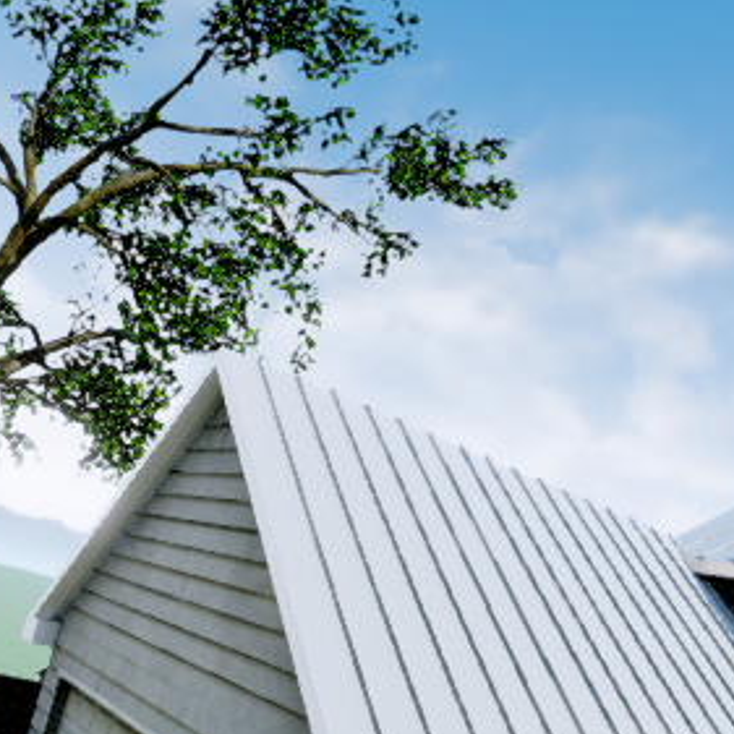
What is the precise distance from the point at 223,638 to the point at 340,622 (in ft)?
4.79

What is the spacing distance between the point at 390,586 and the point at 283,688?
1254 millimetres

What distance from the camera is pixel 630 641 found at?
28.6 ft

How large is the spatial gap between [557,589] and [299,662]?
13.3 ft

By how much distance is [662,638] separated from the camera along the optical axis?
917 cm

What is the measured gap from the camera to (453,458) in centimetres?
963

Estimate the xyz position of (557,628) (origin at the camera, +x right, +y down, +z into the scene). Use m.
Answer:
(1.85, 2.58, 7.91)

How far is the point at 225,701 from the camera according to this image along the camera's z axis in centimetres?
647

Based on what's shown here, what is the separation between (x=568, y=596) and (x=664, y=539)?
432 cm

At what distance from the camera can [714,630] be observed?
10.5 meters

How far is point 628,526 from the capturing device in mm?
11618

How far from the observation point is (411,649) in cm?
619

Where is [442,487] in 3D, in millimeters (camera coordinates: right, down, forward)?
(798, 1335, 8839)

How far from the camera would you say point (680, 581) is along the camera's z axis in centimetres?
1120

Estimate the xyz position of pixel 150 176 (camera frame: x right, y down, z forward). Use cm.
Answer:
(-509, -427, 2013)

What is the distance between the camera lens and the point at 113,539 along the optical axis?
9.34 metres
